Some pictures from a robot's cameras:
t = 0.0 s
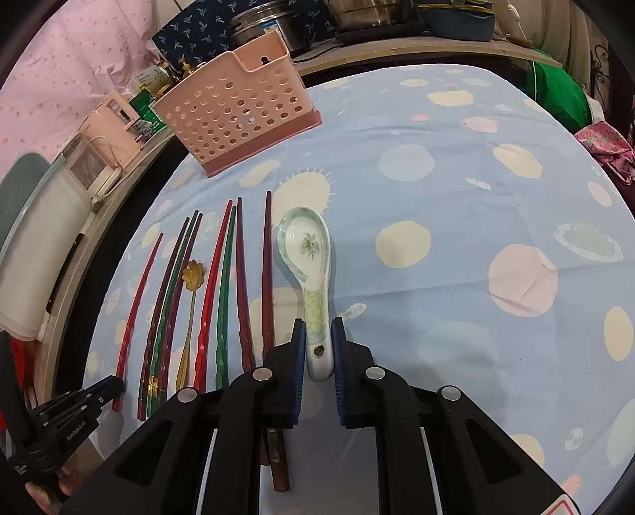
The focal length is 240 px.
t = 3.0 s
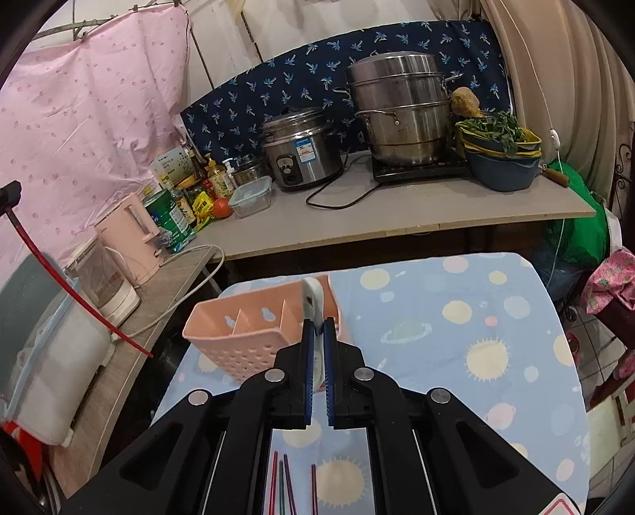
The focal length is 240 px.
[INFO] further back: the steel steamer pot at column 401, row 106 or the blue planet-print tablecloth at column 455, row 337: The steel steamer pot.
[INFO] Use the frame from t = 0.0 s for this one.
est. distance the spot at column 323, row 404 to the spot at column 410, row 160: 190 millimeters.
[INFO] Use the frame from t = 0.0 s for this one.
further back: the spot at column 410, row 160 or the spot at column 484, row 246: The spot at column 410, row 160.
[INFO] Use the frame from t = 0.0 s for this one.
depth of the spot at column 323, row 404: 115 millimeters.
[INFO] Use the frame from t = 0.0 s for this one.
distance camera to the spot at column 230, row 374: 144 millimeters.
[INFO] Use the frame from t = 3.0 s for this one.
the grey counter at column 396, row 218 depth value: 512 millimeters.
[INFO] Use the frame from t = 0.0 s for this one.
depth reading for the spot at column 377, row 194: 175 millimeters.
